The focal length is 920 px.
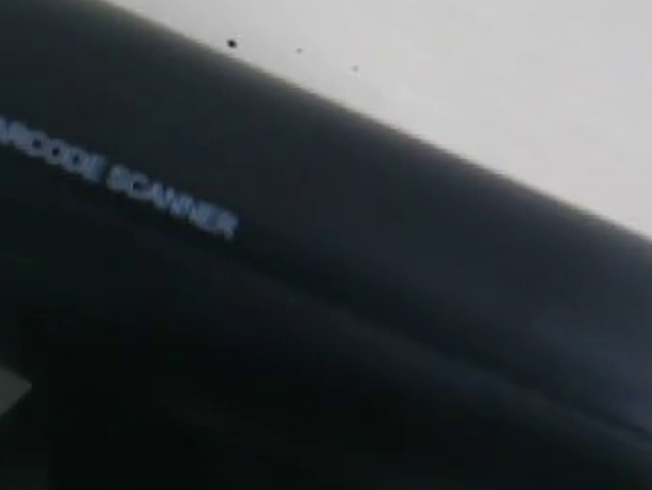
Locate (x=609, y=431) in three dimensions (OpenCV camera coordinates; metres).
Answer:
(0.025, 0.016, 0.084)

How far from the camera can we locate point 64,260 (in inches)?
3.06

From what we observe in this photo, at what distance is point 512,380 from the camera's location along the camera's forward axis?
0.081 metres

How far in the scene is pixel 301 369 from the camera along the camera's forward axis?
0.080 metres

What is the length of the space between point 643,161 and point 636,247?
0.065 meters

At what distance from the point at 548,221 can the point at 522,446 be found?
0.022 metres

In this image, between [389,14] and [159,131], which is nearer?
[159,131]

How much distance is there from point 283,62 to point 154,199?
0.075 metres

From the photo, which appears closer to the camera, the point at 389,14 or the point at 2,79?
the point at 2,79

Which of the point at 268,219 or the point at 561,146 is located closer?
the point at 268,219

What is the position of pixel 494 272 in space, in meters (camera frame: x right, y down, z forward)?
(0.015, 0.002, 0.083)

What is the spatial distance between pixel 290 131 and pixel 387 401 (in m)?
0.025

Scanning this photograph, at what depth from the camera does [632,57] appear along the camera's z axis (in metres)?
0.155

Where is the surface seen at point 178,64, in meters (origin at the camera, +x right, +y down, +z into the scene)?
(-0.014, -0.017, 0.083)

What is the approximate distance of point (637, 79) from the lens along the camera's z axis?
0.155 meters

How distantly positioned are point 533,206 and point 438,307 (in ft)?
0.060

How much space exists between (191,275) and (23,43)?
0.025m

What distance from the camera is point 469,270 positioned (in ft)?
0.268

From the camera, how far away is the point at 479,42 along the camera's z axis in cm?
15.2

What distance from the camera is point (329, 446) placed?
3.32 inches

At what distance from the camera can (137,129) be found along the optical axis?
0.255 feet
